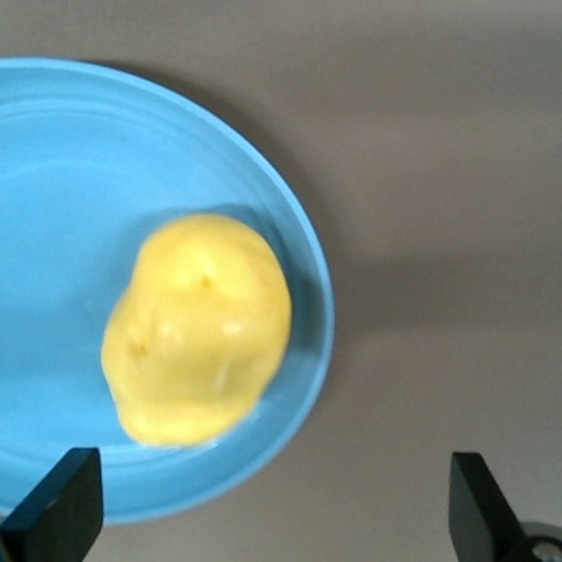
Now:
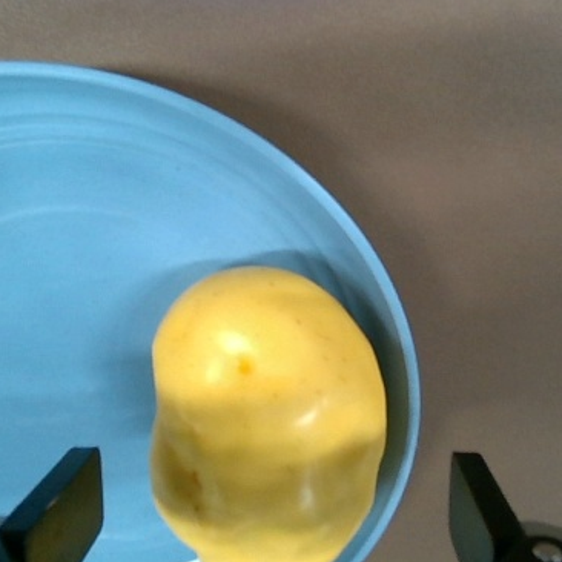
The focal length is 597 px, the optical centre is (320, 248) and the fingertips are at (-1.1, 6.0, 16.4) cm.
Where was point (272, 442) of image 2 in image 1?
[209, 338]
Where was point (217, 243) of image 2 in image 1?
[187, 195]
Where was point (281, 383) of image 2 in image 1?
[229, 300]
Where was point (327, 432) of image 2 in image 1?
[249, 338]
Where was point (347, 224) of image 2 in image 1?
[286, 192]
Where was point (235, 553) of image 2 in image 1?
[153, 410]
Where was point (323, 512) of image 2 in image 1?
[223, 393]
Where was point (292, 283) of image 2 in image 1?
[242, 229]
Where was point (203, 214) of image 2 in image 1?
[179, 173]
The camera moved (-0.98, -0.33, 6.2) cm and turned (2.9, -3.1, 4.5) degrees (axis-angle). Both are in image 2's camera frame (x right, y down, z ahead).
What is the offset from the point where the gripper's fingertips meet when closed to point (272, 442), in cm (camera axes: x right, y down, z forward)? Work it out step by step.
Same point in image 1: (209, 338)
Lens distortion: small
Corrected for the turn = (209, 338) rotated by (-2.9, 3.1, -4.5) degrees = (250, 375)
Disparity in y = 375 - 442 = -67 px
Pixels from centre = 375 - 248 = 127 px
Depth = (focal length × move down - pixels from centre × move ahead) / disparity = (597 × (-0.33) - 127 × 6.2) / (-67) = (-197.01 - 787.4) / (-67) = -984.41 / (-67) = 14.7 cm
Right of the camera = (x - centre x) × depth / focal length = (272 - 320) × 14.7 / 597 = -1.2 cm
Down from the camera = (y - centre y) × depth / focal length = (442 - 248) × 14.7 / 597 = 4.8 cm
From the fingertips = (right, down, depth) - fingertips = (-1.2, 4.8, 14.7) - (-1.1, 6.0, 16.4) = (-0.1, -1.2, -1.7) cm
Between the fingers? maybe
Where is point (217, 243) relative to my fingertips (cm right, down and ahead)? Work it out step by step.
Same point in image 1: (187, 195)
Lens distortion: small
Corrected for the turn = (187, 195) rotated by (-2.9, 3.1, -4.5) degrees = (218, 235)
Disparity in y = 235 - 243 = -8 px, too small to triangulate
Depth ≈ 17.2 cm
Right of the camera = (x - centre x) × depth / focal length = (217 - 320) × 17.2 / 597 = -3.0 cm
Down from the camera = (y - centre y) × depth / focal length = (243 - 248) × 17.2 / 597 = -0.1 cm
From the fingertips = (right, down, depth) - fingertips = (-3.0, -0.1, 17.2) - (-1.1, 6.0, 16.4) = (-1.9, -6.1, 0.8) cm
Between the fingers? no
